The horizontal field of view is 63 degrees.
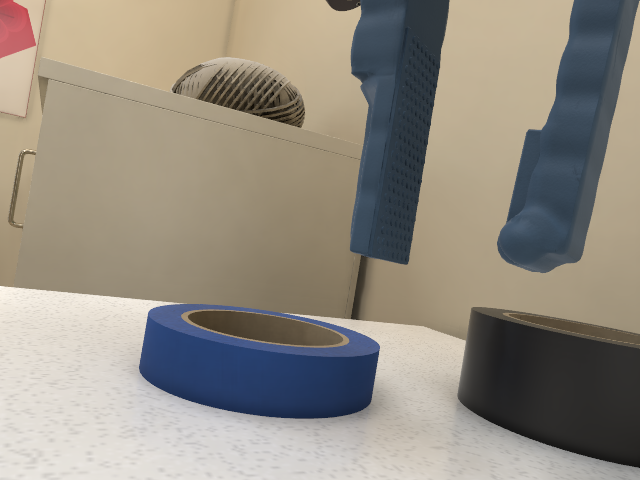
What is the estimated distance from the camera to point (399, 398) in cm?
26.1

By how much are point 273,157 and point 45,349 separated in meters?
0.435

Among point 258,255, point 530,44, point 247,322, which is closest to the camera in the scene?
point 247,322

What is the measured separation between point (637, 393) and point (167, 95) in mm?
525

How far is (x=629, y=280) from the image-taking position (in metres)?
0.400

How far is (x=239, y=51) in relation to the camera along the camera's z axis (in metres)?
1.462

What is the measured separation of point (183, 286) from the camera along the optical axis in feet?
1.990

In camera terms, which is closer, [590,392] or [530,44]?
[590,392]

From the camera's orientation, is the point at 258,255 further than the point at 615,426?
Yes

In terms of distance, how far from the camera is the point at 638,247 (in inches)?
15.67

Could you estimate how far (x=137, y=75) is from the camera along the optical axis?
1.479 metres

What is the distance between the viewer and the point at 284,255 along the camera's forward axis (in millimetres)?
661

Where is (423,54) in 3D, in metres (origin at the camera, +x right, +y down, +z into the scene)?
(0.042, -0.075, 0.214)

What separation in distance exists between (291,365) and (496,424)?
0.349ft

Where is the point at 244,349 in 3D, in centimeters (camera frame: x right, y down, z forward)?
(-2.9, 4.2, 20.3)

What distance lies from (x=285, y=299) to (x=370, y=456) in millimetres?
489

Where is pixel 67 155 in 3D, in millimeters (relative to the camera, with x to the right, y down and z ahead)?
(-260, -87, 544)

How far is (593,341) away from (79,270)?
0.498 metres

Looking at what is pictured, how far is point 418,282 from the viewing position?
2.041ft

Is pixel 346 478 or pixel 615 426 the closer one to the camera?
pixel 346 478

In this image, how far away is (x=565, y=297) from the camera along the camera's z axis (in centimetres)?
44.6

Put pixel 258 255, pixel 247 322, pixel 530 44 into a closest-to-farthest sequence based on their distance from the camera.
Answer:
pixel 247 322 → pixel 530 44 → pixel 258 255

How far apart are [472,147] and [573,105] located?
0.423 meters
